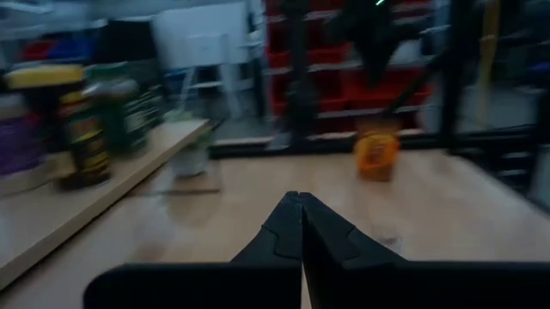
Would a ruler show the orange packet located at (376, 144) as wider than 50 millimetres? Yes.
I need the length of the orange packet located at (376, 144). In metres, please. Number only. 0.120
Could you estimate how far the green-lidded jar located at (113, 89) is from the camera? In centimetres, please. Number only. 30.0
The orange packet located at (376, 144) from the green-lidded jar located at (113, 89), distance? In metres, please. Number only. 0.430
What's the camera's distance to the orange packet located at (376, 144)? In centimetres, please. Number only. 52.2
